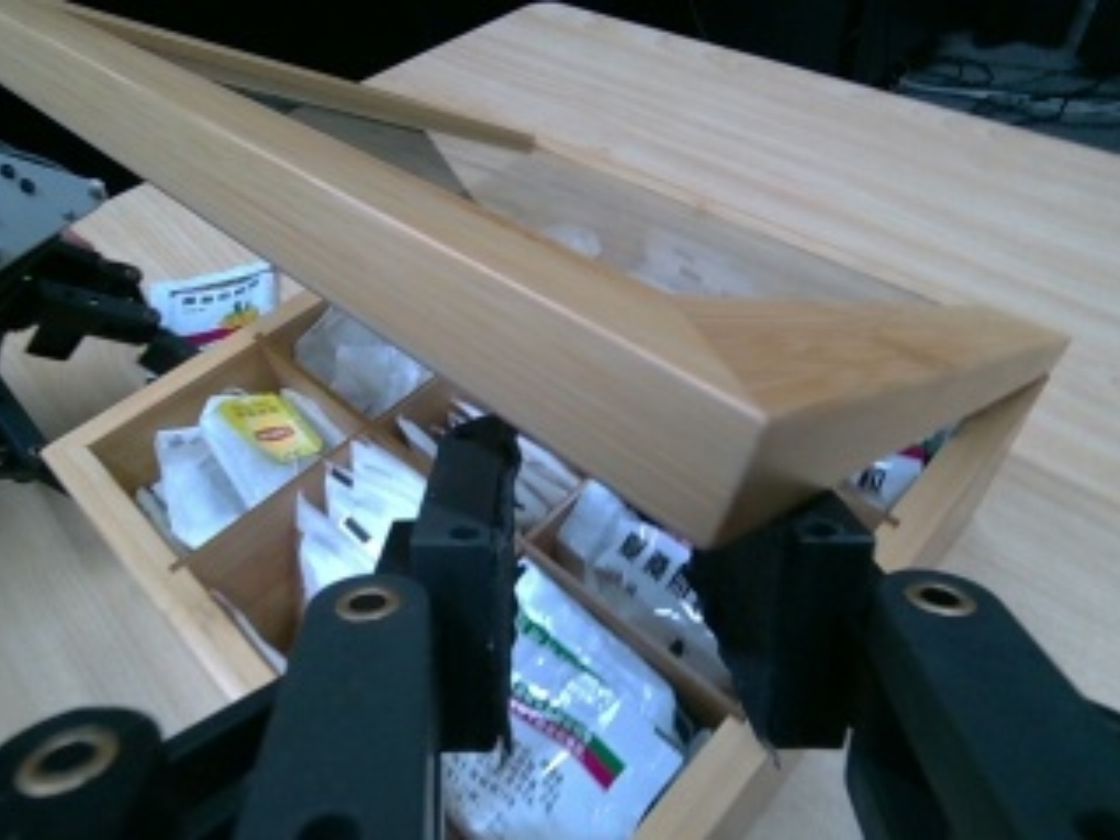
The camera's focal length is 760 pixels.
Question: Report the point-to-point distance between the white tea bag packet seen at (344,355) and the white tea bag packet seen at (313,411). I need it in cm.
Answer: That's roughly 2.4 centimeters.

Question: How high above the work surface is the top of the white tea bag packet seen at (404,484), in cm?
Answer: Its top is 7.7 centimeters up.

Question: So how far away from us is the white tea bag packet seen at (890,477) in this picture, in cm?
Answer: It's about 21.4 centimeters away.

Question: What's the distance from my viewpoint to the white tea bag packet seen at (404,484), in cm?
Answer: It's roughly 22.2 centimeters from the lens.

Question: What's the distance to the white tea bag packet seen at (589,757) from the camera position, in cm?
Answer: Around 17.6 centimeters.

